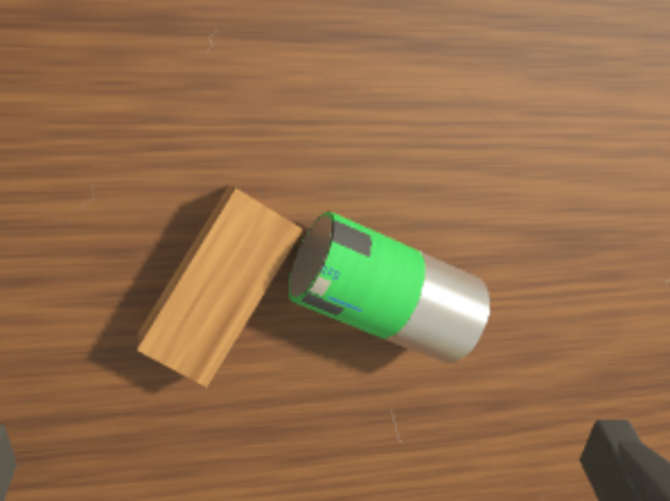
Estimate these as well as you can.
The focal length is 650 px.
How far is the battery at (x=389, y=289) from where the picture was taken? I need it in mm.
215
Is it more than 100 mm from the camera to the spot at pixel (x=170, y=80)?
Yes
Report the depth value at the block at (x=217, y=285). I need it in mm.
214
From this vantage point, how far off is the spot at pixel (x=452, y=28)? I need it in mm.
242
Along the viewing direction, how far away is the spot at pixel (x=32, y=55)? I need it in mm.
201
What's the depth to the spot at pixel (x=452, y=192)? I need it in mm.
252
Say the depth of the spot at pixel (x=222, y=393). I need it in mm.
238
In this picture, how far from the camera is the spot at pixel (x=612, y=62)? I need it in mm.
263
